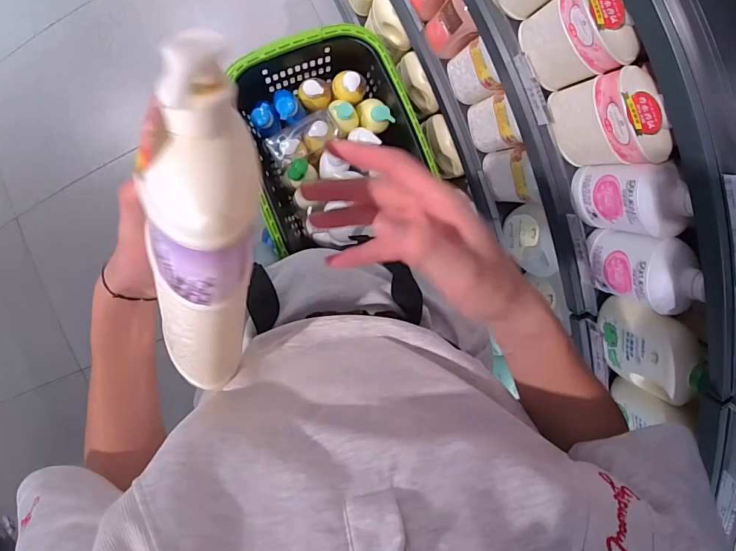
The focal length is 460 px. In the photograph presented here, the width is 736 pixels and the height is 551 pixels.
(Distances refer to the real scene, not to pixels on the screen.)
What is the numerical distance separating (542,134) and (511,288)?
0.429 meters

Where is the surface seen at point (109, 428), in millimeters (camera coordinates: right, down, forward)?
(-205, 122, 310)

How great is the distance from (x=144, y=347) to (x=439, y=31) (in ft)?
2.544

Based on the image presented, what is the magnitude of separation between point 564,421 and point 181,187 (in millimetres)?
324

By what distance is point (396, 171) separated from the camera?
26.5 cm

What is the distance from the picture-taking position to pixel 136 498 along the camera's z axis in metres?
0.197

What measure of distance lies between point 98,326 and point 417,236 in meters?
0.249

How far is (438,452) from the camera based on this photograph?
0.774 feet

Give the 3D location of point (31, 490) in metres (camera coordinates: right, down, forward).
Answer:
(-0.244, 0.157, 0.241)

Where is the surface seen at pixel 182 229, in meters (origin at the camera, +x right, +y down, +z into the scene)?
(-0.081, -0.022, 0.190)

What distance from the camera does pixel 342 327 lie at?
14.69 inches

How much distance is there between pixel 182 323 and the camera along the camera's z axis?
0.261 meters

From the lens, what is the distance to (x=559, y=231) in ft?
2.116

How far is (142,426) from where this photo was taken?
1.070ft

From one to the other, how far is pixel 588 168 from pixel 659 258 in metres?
0.170

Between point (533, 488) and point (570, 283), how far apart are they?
0.513m

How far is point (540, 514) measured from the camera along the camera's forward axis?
19.5cm

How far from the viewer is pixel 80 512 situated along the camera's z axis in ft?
0.721
